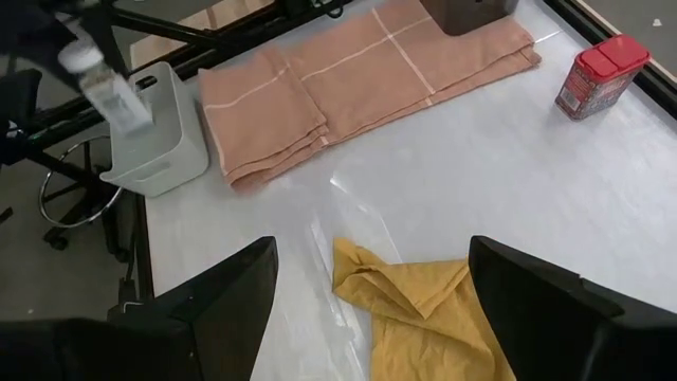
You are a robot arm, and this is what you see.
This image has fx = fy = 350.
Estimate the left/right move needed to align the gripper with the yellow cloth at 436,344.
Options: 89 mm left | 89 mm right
89 mm right
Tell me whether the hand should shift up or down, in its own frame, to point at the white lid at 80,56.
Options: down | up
up
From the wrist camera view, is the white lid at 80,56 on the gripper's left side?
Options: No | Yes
Yes
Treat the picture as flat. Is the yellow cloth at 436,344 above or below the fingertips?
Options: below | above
below
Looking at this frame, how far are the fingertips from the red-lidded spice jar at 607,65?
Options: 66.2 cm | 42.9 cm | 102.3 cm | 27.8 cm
42.9 cm
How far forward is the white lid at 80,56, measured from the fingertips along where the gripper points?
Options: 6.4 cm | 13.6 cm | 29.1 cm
29.1 cm
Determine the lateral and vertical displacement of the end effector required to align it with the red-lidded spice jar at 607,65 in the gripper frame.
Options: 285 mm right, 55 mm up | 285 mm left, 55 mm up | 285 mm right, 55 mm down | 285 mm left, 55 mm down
285 mm right, 55 mm up
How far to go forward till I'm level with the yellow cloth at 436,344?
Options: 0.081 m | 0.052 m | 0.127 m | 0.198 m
0.198 m
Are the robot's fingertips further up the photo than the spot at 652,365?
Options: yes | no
yes
